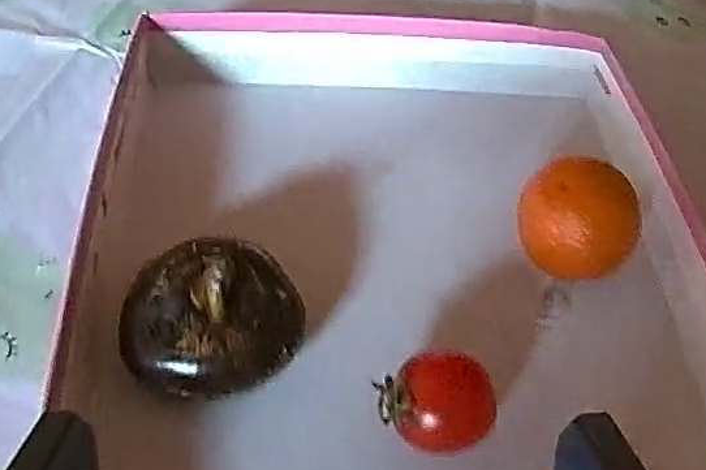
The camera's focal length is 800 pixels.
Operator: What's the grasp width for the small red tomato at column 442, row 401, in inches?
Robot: Maybe 1.1 inches.
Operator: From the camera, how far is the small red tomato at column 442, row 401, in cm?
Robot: Depth: 19.1 centimeters.
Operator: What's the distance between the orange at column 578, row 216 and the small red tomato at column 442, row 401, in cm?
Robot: Best guess: 7.5 centimeters.
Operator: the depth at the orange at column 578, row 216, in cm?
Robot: It's 22.9 centimeters away.
